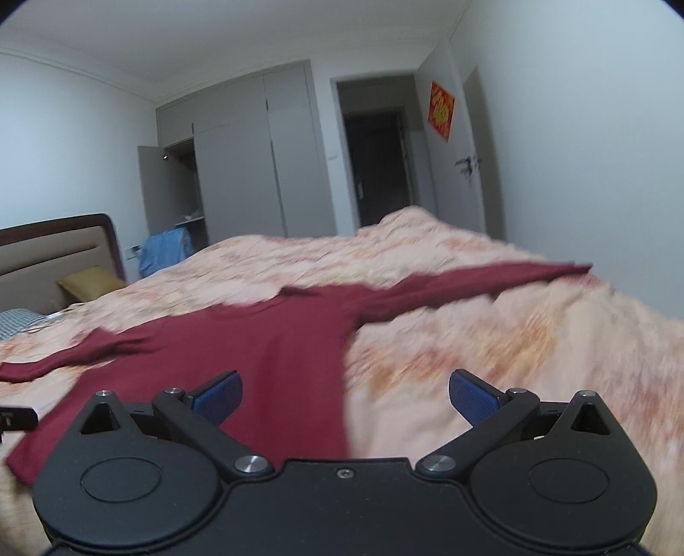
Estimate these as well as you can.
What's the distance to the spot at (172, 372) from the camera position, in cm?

I'd estimate 35 cm.

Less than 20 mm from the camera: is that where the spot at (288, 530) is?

no

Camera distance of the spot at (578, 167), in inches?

The camera is 51 in from the spot at (578, 167).

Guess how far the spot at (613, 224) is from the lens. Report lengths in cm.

Somewhere near 115 cm.

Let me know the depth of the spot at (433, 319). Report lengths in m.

Roughly 0.40 m from the viewpoint.

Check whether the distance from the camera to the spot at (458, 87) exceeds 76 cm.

yes

